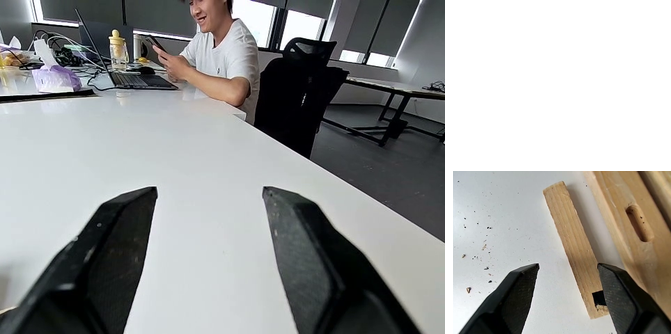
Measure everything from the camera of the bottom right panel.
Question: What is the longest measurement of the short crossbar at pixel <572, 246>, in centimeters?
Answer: 15.9

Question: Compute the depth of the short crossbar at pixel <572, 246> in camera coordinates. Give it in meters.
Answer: 0.116

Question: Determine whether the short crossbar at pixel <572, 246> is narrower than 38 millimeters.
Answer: yep

